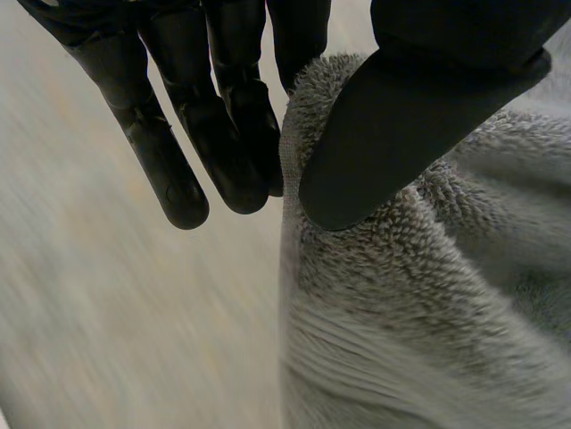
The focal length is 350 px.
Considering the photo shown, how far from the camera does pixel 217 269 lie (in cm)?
52.2

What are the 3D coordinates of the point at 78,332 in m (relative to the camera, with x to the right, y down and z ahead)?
(-0.287, 0.160, 0.481)

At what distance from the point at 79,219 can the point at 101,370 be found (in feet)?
0.698

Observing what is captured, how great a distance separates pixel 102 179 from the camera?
0.499m

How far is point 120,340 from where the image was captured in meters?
0.491

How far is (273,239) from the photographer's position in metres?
0.541

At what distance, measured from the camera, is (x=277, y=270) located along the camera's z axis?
21.21 inches

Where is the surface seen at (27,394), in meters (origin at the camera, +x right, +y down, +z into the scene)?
(-0.346, 0.237, 0.465)

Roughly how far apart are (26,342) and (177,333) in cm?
19.8

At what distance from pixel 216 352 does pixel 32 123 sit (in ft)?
1.363

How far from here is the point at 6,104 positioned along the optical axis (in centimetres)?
48.0

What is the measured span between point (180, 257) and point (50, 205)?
0.631 ft

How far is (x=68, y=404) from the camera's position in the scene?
473mm

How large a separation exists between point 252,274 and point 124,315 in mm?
189

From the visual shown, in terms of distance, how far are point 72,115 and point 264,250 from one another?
1.106 ft

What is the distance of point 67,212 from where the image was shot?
0.488 metres

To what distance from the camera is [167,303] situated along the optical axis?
0.505 m

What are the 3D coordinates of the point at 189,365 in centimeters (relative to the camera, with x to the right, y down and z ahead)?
(-14.0, 21.5, 50.5)
